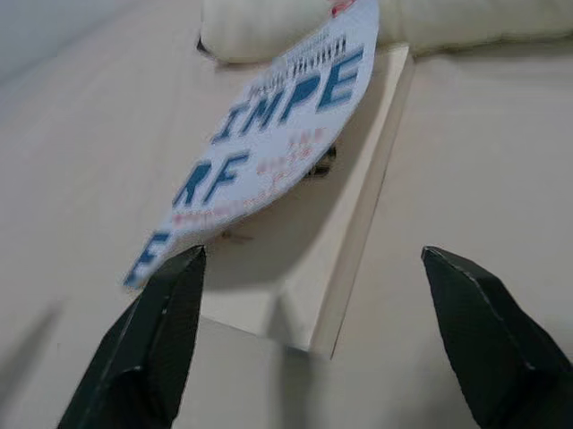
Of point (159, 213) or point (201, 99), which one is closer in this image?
point (159, 213)

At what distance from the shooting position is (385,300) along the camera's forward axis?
15.9 centimetres

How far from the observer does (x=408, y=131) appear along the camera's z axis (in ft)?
0.682

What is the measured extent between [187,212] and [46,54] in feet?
2.966

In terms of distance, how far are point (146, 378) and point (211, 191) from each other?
0.592 feet

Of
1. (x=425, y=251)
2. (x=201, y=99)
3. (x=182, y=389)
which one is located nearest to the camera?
(x=182, y=389)

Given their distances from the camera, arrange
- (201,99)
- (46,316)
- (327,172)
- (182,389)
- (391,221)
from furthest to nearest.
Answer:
(201,99)
(46,316)
(327,172)
(391,221)
(182,389)

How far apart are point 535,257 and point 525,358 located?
93mm

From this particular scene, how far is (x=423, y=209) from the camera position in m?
0.175

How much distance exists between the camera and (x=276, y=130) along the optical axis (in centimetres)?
23.1

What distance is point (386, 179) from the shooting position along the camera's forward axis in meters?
0.195

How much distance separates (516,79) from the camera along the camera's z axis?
0.195 metres

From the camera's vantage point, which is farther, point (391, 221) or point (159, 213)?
point (159, 213)

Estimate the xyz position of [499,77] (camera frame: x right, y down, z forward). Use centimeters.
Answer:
(11.8, -7.4, 20.1)

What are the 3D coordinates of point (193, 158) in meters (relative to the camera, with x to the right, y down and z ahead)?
(-0.076, -0.043, 0.301)

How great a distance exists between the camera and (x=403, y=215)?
7.01 inches

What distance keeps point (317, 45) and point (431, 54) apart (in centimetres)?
7.6

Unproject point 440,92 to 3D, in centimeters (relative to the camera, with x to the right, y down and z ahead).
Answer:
(9.1, -6.9, 21.4)

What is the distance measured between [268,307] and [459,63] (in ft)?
0.598

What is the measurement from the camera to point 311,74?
244 millimetres

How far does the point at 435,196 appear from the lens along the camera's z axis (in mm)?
176

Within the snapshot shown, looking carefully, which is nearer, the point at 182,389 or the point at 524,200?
the point at 182,389

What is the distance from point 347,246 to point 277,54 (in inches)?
8.13
